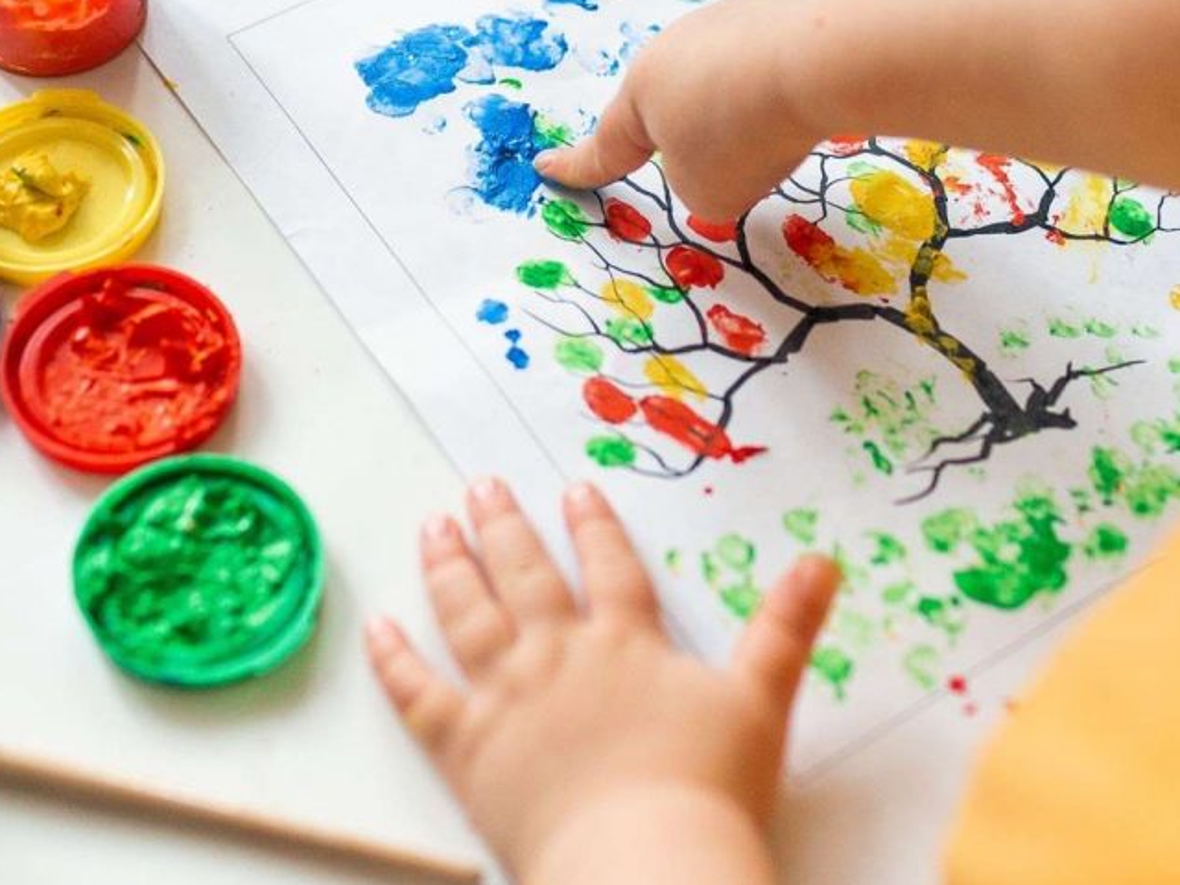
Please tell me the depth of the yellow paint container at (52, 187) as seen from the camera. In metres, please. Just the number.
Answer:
0.50
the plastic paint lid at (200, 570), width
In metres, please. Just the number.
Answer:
0.04
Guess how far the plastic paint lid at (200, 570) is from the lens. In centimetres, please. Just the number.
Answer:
47
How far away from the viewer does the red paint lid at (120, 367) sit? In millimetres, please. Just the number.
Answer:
489
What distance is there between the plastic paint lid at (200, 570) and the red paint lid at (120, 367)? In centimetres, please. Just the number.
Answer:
5
